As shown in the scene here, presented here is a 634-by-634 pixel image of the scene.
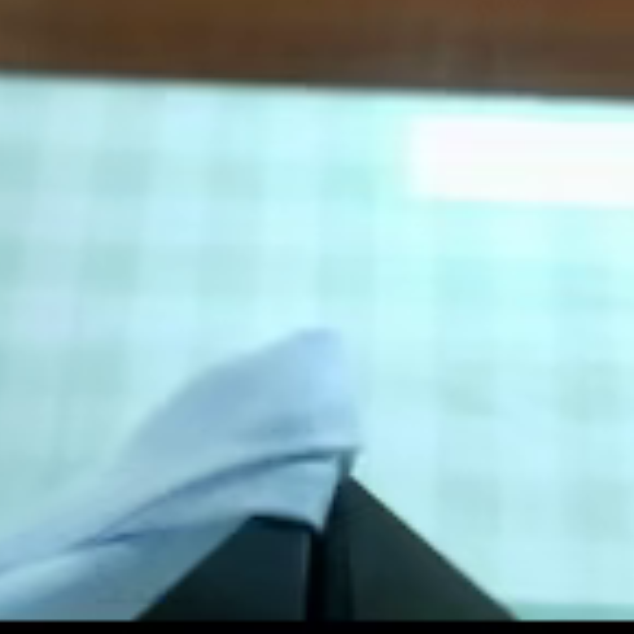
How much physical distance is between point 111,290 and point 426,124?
0.258 metres

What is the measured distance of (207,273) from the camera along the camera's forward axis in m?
0.673

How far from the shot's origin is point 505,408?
63.8 cm

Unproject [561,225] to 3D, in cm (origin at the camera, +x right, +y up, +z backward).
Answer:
(17.1, 6.4, -70.0)

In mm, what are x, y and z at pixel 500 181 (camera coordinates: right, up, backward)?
(131, 97, -713)

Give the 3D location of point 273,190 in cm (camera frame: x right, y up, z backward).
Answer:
(-3.1, 8.9, -70.3)

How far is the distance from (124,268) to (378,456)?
0.695 ft

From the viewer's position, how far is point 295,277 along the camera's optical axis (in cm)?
67.4

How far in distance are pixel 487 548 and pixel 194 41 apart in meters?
0.425

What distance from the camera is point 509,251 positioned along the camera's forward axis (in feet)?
2.262

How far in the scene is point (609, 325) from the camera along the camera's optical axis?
66.8cm

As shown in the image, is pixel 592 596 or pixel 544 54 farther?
pixel 544 54

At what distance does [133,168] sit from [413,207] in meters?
0.199

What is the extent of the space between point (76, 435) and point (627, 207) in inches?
16.03

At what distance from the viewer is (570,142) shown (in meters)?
0.730

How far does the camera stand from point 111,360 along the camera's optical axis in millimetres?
644

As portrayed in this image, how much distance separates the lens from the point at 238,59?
747 mm

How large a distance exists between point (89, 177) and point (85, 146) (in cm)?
2.6

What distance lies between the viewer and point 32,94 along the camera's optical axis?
2.392ft
